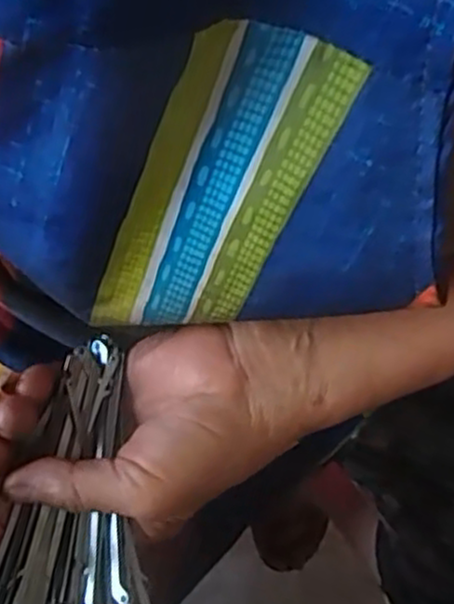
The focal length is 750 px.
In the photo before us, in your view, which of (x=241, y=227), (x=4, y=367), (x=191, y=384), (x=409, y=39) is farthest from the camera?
(x=4, y=367)

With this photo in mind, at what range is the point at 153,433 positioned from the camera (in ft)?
0.91

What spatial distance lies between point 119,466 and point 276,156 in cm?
12.6

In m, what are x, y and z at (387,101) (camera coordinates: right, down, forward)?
(0.041, -0.051, 0.206)

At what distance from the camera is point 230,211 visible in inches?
9.68

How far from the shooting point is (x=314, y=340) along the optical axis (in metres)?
0.29

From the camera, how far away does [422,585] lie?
1.480 ft

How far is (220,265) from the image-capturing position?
261mm

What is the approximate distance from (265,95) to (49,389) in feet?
0.46

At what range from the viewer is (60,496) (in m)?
0.27

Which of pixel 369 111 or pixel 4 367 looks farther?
pixel 4 367

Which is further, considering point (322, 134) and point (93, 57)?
point (322, 134)

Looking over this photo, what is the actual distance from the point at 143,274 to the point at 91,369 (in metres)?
0.05

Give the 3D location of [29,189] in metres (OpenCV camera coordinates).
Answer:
(-0.061, -0.035, 0.230)

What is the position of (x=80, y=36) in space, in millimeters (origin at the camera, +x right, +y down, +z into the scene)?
(-33, -59, 172)

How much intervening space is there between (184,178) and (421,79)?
76 mm

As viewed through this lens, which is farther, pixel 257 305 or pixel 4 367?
pixel 4 367

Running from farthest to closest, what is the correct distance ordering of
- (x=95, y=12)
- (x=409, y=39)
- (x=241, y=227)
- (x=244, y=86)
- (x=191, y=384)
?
(x=191, y=384), (x=241, y=227), (x=244, y=86), (x=409, y=39), (x=95, y=12)

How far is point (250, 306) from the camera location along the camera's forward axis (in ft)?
0.89

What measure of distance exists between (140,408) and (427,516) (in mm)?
209

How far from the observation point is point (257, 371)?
287 millimetres

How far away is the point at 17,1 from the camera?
0.16m
